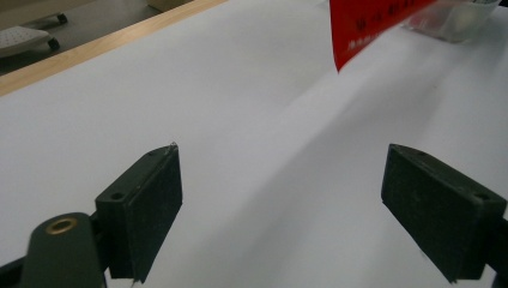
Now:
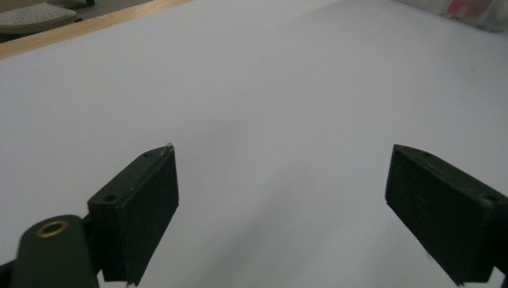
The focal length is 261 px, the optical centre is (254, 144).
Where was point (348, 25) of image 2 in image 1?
[315, 46]
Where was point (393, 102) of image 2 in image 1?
[361, 129]
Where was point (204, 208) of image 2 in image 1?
[174, 268]
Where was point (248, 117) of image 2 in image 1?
[217, 159]
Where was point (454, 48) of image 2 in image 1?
[418, 63]
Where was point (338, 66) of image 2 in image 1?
[306, 93]
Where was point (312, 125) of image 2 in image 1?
[281, 162]
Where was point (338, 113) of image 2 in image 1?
[307, 146]
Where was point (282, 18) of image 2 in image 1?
[249, 43]
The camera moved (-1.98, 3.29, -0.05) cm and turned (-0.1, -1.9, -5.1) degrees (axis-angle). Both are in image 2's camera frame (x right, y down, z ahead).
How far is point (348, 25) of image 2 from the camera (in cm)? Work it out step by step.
Match in image 1: (315, 46)
Lens distortion: small
Corrected for the turn = (315, 46) rotated by (0.1, 1.9, 5.1) degrees = (333, 51)
Disparity in y = 51 - 25 = 26 px
Pixels from centre = 51 - 144 = -93 px
Depth = (focal length * move down - pixels from centre * move ahead) / disparity = (261 * 3.29 - (-93) * (-0.05)) / 26 = (858.69 - 4.65) / 26 = 854.04 / 26 = 32.8 cm
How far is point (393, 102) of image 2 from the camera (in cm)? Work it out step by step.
Match in image 1: (361, 129)
Lens distortion: small
Corrected for the turn = (361, 129) rotated by (0.1, 1.9, 5.1) degrees = (372, 138)
Disparity in y = 138 - 102 = 36 px
Pixels from centre = 138 - 144 = -6 px
Depth = (focal length * move down - pixels from centre * move ahead) / disparity = (261 * 3.29 - (-6) * (-0.05)) / 36 = (858.69 - 0.3) / 36 = 858.39 / 36 = 23.8 cm
